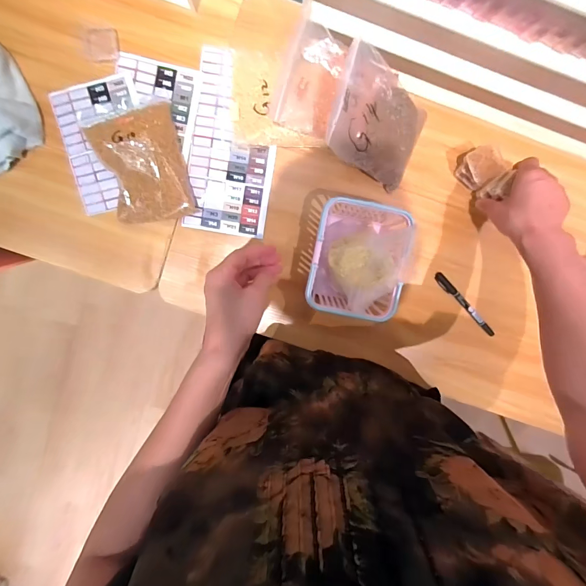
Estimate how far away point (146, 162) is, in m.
0.496
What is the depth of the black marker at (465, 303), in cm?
55.8
